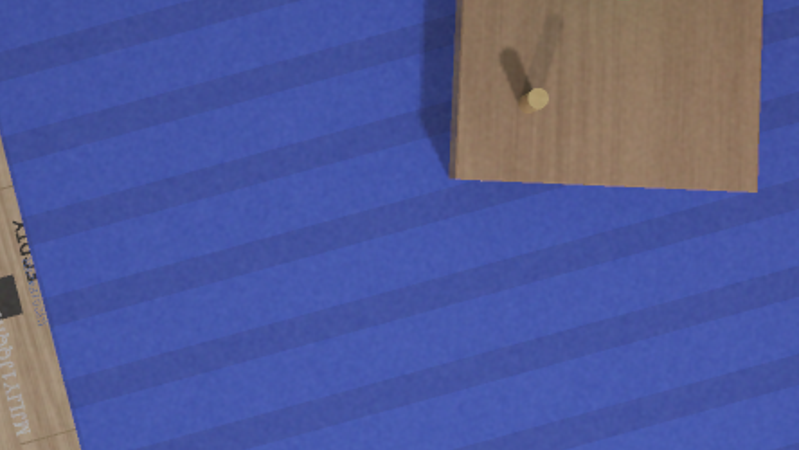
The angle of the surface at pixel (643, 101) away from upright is 90 deg.
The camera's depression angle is 87 deg.
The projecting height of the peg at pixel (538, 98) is 1.9 centimetres.
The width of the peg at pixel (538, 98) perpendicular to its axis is 0.5 centimetres.
